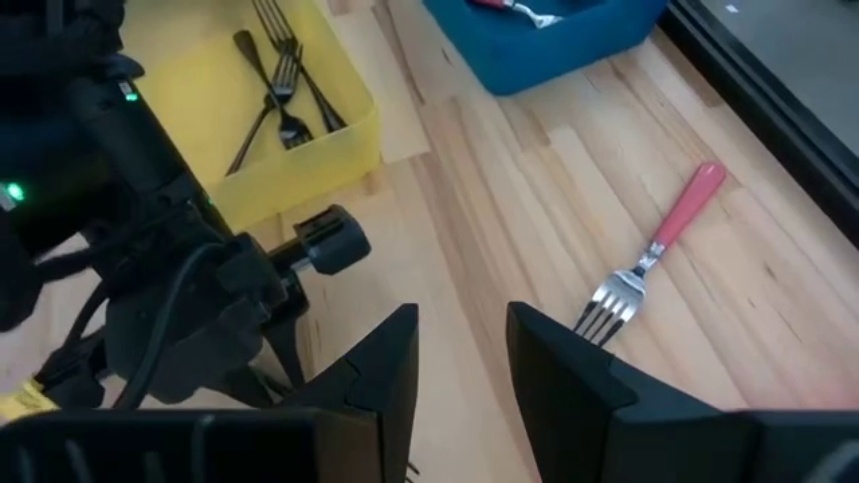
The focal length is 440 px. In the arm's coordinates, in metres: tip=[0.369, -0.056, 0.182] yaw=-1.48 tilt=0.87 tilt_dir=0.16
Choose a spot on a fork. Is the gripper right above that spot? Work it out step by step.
Fork: at (612, 306)
Spot straight below the gripper: (469, 418)
Gap right in the picture ≈ 0.094 m
Gap up in the picture ≈ 0.064 m
Picture right, in the arm's axes = (cos(yaw), sin(yaw)) = (cos(-1.48), sin(-1.48)) = (0.091, -0.996)
Picture up, in the arm's axes = (-sin(yaw), cos(yaw)) = (0.996, 0.091)
Move = gap right × picture right + gap up × picture up = 0.094 × (0.091, -0.996) + 0.064 × (0.996, 0.091) = (0.072, -0.088) m
Target = tip + move = (0.369, -0.056) + (0.072, -0.088) = (0.441, -0.144) m
Length of the move = √(0.072² + (-0.088)²) = 0.114 m
Lined up (within 0.02 m)? 0.114 ≥ 0.02, so no
